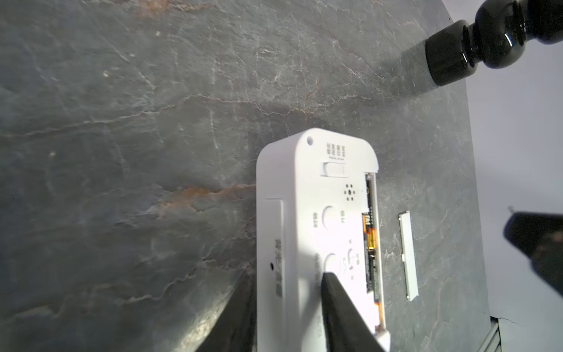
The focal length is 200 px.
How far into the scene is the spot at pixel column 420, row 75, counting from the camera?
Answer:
Around 33.3 cm.
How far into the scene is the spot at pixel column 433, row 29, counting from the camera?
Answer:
Around 40.2 cm.
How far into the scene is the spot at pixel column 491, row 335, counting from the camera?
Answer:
Around 43.8 cm.
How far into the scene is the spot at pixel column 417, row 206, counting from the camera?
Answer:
Around 27.5 cm.
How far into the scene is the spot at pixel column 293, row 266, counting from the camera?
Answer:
Around 9.1 cm.
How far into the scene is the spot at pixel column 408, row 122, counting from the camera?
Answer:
Around 28.6 cm.
